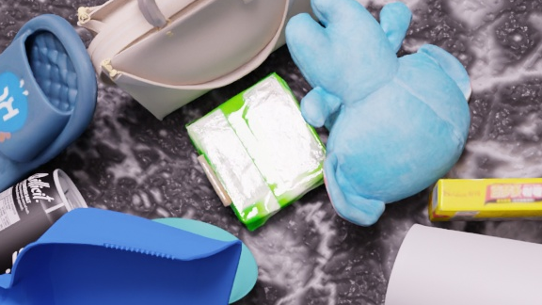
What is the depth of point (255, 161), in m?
0.73
